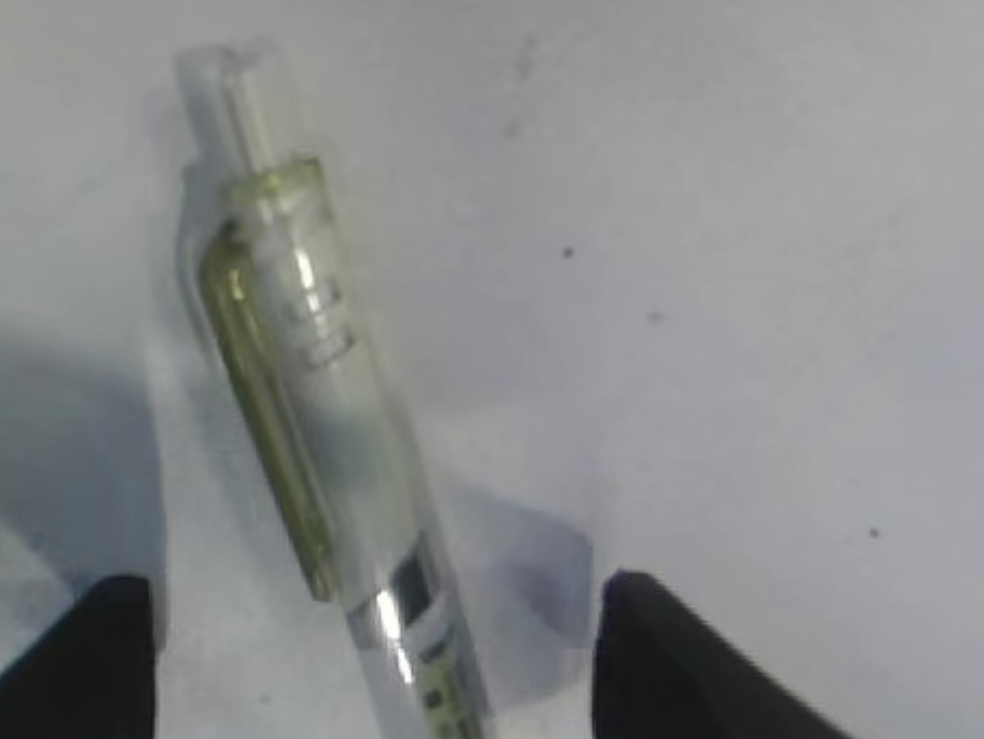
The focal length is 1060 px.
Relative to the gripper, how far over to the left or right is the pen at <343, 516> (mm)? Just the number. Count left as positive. +3
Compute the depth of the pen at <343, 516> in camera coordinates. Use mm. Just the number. 111
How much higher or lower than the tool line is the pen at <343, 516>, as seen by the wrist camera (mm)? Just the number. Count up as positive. +19
